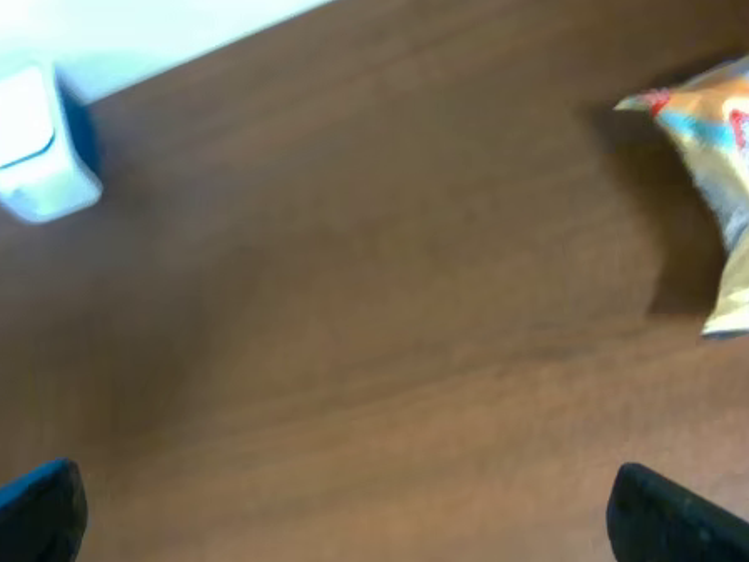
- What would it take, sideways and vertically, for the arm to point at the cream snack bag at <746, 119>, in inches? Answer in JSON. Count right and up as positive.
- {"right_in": 9.7, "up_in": 1.2}
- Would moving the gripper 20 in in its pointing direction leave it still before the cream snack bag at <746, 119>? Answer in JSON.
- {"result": false}
